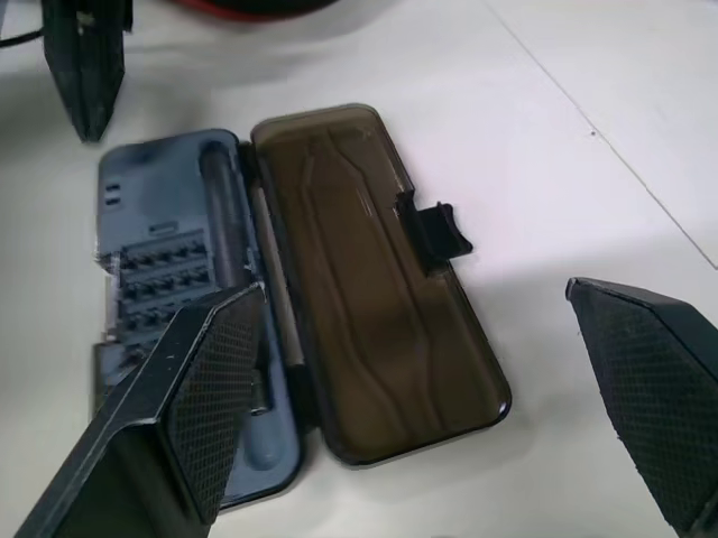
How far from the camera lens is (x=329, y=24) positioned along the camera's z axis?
1.166 ft

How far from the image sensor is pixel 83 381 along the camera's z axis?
19.2cm

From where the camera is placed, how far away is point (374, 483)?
0.564ft

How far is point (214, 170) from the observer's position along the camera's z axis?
0.25 meters

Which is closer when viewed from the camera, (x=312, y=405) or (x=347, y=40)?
(x=312, y=405)

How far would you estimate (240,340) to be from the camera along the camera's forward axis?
0.09 metres

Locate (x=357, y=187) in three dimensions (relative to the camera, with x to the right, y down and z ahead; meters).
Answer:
(0.002, -0.045, 0.245)

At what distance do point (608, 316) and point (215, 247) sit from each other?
181mm

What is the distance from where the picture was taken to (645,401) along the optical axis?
76 millimetres

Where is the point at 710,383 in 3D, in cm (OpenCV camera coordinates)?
(5.0, 1.6, 6.1)

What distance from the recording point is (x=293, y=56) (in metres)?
0.33

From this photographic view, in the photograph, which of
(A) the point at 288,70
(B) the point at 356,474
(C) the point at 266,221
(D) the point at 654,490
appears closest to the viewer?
(D) the point at 654,490

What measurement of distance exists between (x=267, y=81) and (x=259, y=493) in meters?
0.26

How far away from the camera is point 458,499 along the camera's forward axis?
0.17 metres

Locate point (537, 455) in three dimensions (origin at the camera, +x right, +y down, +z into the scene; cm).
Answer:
(7.3, 7.5, 17.4)

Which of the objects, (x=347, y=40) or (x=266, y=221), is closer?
(x=266, y=221)

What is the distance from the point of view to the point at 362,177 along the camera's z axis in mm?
250

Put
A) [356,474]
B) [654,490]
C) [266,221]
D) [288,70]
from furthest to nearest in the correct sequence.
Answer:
[288,70]
[266,221]
[356,474]
[654,490]

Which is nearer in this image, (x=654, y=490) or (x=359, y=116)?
(x=654, y=490)

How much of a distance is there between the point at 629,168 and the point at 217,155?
25.2 cm

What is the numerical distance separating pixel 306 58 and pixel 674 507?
334 millimetres

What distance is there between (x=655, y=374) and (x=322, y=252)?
0.17 m

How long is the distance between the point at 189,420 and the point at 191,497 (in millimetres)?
12
